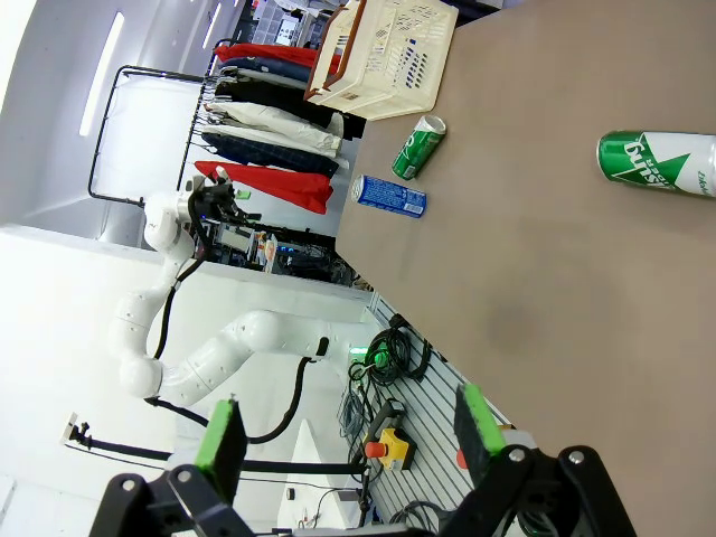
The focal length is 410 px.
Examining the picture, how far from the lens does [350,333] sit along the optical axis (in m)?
1.099

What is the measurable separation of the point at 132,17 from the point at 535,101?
390.3cm

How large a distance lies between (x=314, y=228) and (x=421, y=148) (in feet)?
7.375

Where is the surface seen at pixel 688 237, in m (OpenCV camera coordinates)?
(0.293, -0.035, 0.269)

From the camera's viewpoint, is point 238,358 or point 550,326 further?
point 238,358

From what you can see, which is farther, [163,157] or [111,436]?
[163,157]

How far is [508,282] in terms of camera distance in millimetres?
499

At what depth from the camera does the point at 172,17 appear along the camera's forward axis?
12.678ft

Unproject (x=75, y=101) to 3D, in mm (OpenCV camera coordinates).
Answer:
(-2158, -1340, 2321)

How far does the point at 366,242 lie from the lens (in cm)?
98.6

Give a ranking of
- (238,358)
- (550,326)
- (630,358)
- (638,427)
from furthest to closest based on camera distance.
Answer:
(238,358) > (550,326) > (630,358) > (638,427)

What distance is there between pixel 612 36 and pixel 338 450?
124.3 cm

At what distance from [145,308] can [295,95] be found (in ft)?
4.767

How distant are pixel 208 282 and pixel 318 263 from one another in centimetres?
206.3

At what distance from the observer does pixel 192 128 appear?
80.36 inches

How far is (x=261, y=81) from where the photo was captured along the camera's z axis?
1880 millimetres

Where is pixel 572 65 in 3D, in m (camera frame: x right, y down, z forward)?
(0.277, -0.273, 0.418)

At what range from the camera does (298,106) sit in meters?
1.963

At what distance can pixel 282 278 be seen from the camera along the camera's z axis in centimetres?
230.7

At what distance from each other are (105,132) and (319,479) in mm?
2580

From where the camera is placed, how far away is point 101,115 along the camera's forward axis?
2914 mm

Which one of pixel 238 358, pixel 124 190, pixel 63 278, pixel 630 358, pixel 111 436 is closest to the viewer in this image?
pixel 630 358

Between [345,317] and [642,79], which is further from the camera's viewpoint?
[345,317]
